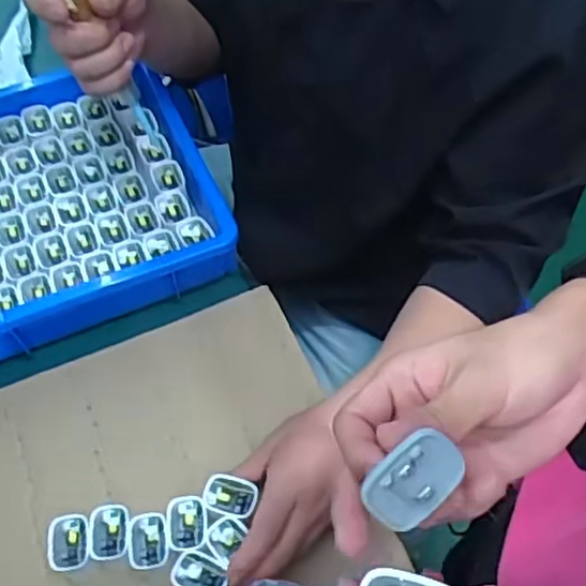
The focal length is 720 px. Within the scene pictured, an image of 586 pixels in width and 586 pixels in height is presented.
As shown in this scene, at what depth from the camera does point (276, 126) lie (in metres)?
0.767

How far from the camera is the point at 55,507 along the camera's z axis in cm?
61.7

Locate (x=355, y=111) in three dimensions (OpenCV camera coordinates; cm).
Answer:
(5.8, -16.9, 67.6)

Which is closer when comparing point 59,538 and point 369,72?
point 59,538

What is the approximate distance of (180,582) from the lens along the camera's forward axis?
54.6cm

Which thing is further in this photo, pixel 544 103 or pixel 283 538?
pixel 544 103

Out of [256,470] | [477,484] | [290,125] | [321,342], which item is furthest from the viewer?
[321,342]

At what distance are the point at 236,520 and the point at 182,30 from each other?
1.586 feet

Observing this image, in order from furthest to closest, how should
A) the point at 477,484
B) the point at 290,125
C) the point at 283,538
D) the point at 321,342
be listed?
the point at 321,342 → the point at 290,125 → the point at 283,538 → the point at 477,484

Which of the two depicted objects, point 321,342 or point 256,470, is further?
point 321,342

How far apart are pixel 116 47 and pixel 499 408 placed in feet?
1.430

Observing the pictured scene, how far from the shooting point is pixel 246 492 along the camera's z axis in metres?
0.578

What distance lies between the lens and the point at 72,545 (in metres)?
0.564

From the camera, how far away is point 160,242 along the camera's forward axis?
70.8 cm

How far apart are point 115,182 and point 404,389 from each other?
1.696 feet

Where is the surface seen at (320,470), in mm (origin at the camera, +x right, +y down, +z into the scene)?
(21, 135, 541)

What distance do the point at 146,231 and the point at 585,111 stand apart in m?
0.417

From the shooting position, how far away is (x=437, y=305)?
0.654 meters

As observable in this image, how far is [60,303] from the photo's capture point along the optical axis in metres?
0.649

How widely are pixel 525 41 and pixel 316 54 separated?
17.7cm

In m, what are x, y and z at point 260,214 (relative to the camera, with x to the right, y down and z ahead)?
(-0.039, -0.096, 0.891)

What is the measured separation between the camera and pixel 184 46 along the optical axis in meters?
0.746
